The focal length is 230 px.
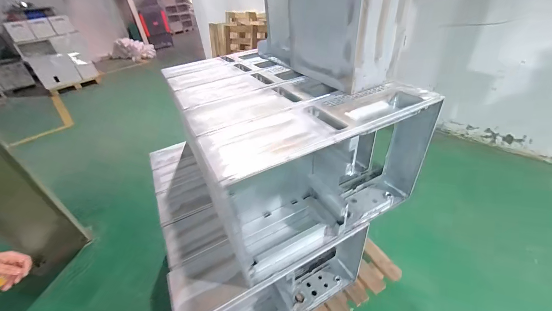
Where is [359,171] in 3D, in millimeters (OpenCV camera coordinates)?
(414, 81, 1166)

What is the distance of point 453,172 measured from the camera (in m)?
1.535

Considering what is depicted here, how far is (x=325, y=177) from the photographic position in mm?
912

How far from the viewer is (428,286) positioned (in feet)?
4.635

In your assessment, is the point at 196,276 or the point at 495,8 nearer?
the point at 196,276

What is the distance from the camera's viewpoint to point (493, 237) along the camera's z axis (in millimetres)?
1425

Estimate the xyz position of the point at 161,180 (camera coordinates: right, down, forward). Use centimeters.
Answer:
(-60.5, 13.5, 124.6)

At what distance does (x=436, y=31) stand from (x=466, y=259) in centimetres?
170.5

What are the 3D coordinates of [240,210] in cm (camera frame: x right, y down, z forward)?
(-12.8, 19.7, 83.6)

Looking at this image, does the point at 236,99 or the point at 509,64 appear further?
the point at 509,64

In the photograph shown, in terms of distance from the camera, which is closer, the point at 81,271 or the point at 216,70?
the point at 216,70

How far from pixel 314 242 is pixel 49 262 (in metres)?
1.603

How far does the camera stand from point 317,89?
95.5 centimetres

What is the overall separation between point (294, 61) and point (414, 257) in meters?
1.399

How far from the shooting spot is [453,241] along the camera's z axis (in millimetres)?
1472

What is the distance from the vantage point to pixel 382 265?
4.047 ft

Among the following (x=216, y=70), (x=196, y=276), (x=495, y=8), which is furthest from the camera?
(x=495, y=8)

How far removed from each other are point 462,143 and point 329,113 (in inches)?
52.12

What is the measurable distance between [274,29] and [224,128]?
2.805 ft

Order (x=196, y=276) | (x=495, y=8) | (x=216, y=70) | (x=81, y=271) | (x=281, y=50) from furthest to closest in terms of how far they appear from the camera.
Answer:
(x=495, y=8) → (x=81, y=271) → (x=281, y=50) → (x=216, y=70) → (x=196, y=276)

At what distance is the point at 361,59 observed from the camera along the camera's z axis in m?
0.742

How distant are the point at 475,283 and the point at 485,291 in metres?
0.053

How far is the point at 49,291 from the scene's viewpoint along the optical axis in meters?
1.396
